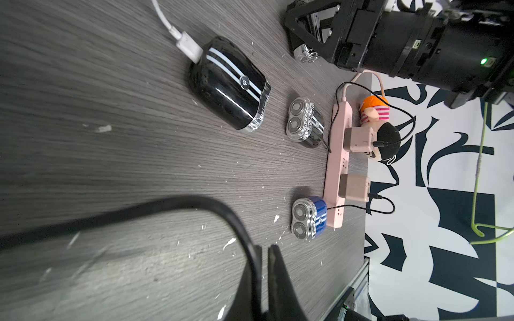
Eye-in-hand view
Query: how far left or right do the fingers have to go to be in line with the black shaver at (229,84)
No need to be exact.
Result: left by 1 inch
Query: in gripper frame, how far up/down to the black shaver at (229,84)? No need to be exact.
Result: up by 3 inches
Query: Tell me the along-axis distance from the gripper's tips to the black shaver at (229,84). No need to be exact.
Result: 3 inches
